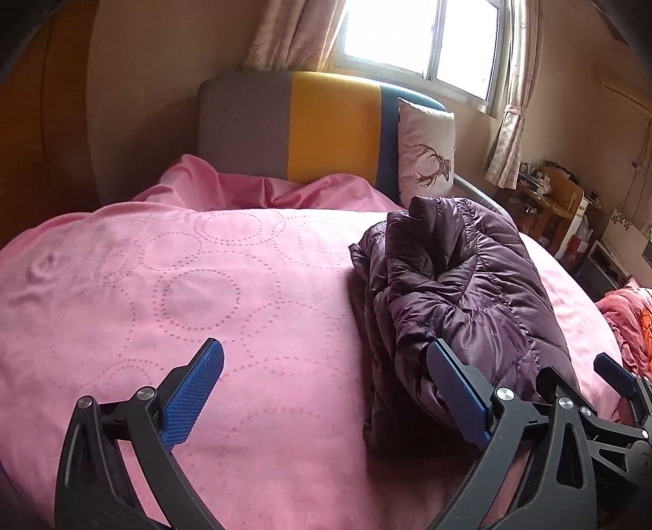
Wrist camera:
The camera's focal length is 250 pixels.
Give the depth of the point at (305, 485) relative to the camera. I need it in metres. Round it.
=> 0.12 metres
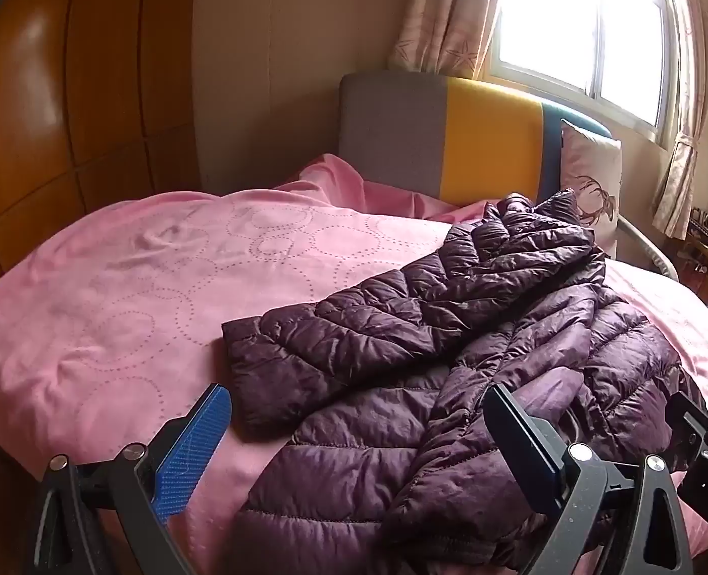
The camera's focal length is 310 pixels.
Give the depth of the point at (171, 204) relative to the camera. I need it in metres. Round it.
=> 0.55 metres
